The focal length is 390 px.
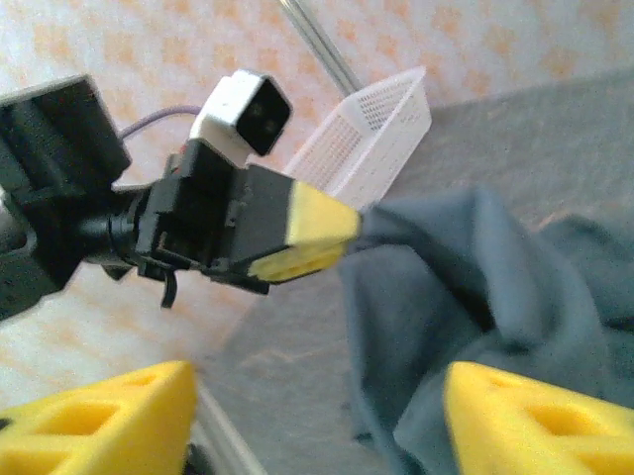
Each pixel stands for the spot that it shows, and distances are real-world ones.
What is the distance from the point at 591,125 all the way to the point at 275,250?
0.506 meters

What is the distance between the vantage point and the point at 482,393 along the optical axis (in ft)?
0.248

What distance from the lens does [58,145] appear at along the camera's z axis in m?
0.220

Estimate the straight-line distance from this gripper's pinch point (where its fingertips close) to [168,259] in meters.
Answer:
0.139

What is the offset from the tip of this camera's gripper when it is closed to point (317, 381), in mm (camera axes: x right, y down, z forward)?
(-5, 160, 417)

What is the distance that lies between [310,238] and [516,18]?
57.5 centimetres

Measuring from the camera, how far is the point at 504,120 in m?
0.625

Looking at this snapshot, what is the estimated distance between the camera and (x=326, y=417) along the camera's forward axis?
0.462m

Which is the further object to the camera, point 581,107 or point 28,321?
point 28,321

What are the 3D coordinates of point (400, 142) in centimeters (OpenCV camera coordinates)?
(14.2, -16.3, 69.1)

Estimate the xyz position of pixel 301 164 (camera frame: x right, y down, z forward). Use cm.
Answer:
(-4.2, -15.1, 84.1)

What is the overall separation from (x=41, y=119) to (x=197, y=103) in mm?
560

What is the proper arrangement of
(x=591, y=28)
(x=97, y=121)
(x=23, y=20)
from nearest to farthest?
(x=97, y=121), (x=591, y=28), (x=23, y=20)

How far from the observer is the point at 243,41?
0.767 metres

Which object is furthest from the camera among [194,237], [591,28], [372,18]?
[372,18]

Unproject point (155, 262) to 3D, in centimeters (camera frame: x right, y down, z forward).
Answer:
(-9.9, 1.7, 23.0)

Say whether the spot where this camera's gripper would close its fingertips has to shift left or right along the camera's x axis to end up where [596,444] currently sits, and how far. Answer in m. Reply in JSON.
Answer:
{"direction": "right", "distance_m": 0.042}

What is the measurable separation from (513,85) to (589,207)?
327mm

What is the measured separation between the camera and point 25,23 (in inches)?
22.74

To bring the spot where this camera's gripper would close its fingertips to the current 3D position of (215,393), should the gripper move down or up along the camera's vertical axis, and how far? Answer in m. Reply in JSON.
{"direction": "down", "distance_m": 0.227}

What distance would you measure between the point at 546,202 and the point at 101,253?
18.48 inches

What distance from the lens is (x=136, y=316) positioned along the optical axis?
71.4 centimetres

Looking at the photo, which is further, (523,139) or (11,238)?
(523,139)

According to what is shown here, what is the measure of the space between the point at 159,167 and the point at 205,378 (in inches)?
15.34

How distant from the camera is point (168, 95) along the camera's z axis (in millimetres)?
702

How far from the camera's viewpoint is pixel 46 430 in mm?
65

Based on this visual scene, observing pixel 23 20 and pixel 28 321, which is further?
pixel 28 321
